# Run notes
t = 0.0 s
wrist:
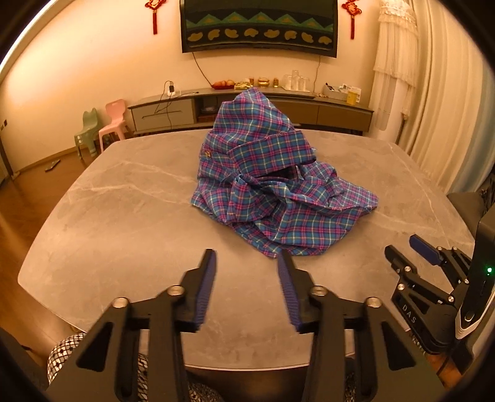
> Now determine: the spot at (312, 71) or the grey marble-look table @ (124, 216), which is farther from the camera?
the spot at (312, 71)
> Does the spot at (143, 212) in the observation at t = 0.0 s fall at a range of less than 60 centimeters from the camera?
yes
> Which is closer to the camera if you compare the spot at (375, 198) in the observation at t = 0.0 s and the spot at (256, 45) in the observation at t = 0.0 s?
the spot at (375, 198) in the observation at t = 0.0 s
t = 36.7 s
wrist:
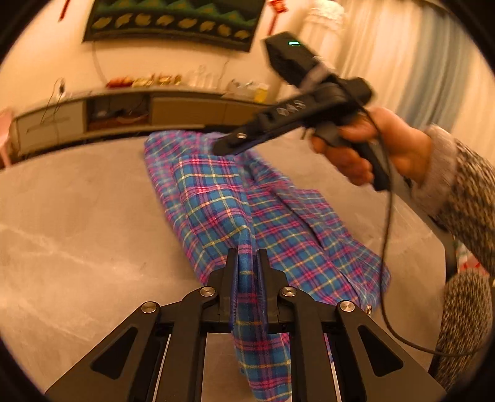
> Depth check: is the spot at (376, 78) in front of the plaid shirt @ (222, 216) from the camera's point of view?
no
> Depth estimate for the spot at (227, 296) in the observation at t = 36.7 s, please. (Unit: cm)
7.9 centimeters
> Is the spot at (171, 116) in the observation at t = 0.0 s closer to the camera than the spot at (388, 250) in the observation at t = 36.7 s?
no
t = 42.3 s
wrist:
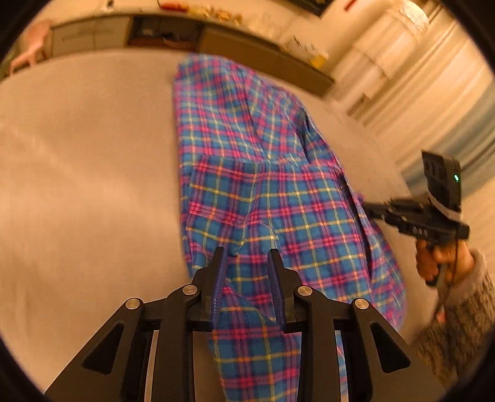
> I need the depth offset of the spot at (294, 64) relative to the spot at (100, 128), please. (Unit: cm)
104.7 centimeters
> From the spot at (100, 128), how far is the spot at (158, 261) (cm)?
17.7 centimeters
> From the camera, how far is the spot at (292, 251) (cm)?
16.0 centimeters
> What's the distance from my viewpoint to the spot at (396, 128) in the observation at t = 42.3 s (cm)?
134.3 centimeters
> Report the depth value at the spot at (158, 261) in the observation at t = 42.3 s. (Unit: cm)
12.9 centimeters
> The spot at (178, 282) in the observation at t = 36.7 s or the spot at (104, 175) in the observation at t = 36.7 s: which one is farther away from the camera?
the spot at (104, 175) in the observation at t = 36.7 s
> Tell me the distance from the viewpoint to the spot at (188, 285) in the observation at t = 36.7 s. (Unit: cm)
17.4 centimeters
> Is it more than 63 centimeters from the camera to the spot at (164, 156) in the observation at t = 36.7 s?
no
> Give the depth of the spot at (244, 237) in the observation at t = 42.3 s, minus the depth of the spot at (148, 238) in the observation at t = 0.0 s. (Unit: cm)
-18.4 centimeters
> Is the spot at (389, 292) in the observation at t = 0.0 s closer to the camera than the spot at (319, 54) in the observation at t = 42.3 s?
yes
